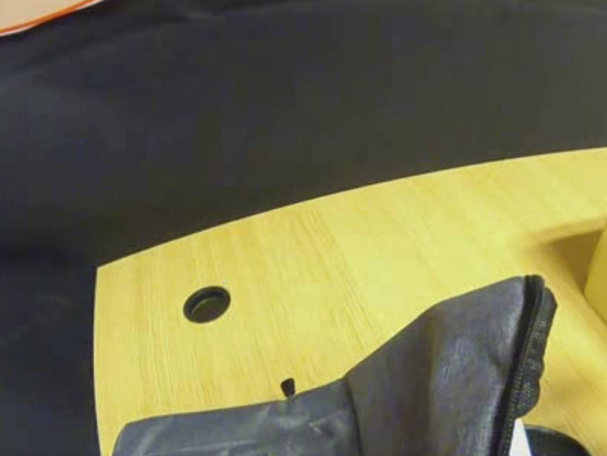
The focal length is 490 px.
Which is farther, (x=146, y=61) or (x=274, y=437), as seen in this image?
(x=146, y=61)

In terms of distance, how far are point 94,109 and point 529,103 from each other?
1.901 ft

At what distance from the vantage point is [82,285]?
64.9 cm

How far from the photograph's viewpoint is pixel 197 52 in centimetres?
48.3

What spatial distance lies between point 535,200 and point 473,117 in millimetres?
167

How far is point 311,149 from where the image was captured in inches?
24.66

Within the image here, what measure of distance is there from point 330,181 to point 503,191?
25.3cm

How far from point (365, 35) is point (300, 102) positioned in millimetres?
114

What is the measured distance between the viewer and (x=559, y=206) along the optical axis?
2.088 feet

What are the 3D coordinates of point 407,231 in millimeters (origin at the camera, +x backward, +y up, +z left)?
(-618, -4, -133)

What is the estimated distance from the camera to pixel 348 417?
374 mm

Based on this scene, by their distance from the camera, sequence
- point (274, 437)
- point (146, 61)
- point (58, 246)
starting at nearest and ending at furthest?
point (274, 437)
point (146, 61)
point (58, 246)

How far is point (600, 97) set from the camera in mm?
660

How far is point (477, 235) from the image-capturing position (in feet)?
1.958

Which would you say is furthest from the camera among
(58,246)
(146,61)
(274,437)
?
(58,246)

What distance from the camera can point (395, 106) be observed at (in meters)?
0.611

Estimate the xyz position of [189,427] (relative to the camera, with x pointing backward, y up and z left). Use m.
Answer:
(-0.387, -0.186, 0.110)

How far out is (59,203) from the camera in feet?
1.817

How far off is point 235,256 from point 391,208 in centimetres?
22.1

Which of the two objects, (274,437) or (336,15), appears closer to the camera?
(274,437)

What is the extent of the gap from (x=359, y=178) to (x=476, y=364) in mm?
574

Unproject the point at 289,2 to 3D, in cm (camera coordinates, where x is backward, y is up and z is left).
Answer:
(-46.7, 27.3, 3.6)

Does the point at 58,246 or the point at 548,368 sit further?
the point at 58,246
